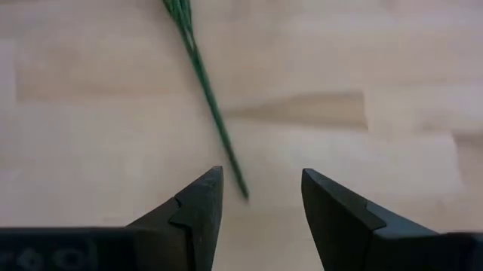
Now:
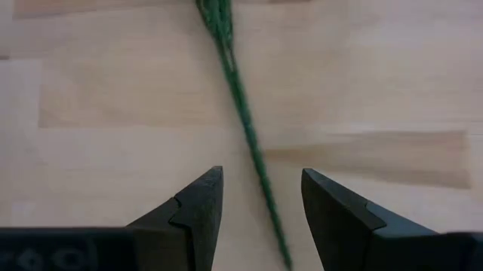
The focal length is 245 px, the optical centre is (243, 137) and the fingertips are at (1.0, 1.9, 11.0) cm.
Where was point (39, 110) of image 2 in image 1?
[17, 86]
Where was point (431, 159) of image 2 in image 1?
[342, 112]
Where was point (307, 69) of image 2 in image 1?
[253, 46]
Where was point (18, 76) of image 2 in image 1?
out of view
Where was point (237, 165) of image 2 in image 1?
[202, 124]
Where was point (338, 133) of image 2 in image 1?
[278, 94]
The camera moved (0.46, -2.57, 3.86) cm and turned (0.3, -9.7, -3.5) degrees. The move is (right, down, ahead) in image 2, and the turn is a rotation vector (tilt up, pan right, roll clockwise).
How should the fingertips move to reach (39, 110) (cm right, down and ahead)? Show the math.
Same point in image 1: (17, 86)
Lens distortion: small
With the camera's turn undone = (17, 86) rotated by (-0.3, 9.7, 3.5) degrees = (87, 83)
Parallax in x = 87 - 39 = 48 px
Pixels from centre = 87 - 243 = -156 px
Depth = (focal length * move right - pixels from centre * move ahead) / parallax = (245 * 0.46 - (-156) * 3.86) / 48 = (112.7 - (-602.16)) / 48 = 714.86 / 48 = 14.9 cm
Right of the camera ≈ -12.6 cm
Down from the camera ≈ -1.7 cm
From the fingertips = (right, down, depth) - fingertips = (-12.6, -1.7, 14.9) - (1.0, 1.9, 11.0) = (-13.6, -3.6, 3.9) cm
Between the fingers? no
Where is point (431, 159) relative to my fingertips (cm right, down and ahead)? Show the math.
Same point in image 1: (342, 112)
Lens distortion: small
With the camera's turn undone = (342, 112) rotated by (-0.3, 9.7, 3.5) degrees = (396, 119)
Parallax in y = 119 - 159 = -40 px
Pixels from centre = 119 - 137 = -18 px
Depth = (focal length * move down - pixels from centre * move ahead) / parallax = (245 * (-2.57) - (-18) * 3.86) / (-40) = (-629.65 - (-69.48)) / (-40) = -560.17 / (-40) = 14.0 cm
Right of the camera ≈ 10.9 cm
Down from the camera ≈ 1.3 cm
From the fingertips = (right, down, depth) - fingertips = (10.9, 1.3, 14.0) - (1.0, 1.9, 11.0) = (9.9, -0.6, 3.0) cm
Between the fingers? no
